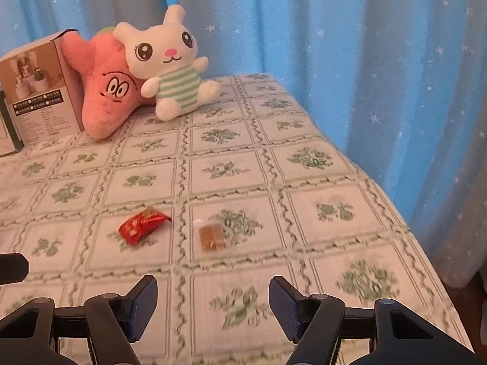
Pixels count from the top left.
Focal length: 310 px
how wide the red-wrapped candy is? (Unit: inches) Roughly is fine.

1 inch.

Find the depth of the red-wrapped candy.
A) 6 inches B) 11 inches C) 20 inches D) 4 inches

B)

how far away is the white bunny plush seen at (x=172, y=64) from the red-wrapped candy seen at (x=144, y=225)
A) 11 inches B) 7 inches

A)

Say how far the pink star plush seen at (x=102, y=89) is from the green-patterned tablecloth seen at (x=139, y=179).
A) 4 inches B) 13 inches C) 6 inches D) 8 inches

D)

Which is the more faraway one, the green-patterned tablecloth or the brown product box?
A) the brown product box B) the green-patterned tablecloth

A)

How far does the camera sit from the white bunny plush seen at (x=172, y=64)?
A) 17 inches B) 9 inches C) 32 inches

A)

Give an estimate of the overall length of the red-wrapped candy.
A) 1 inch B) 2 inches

B)

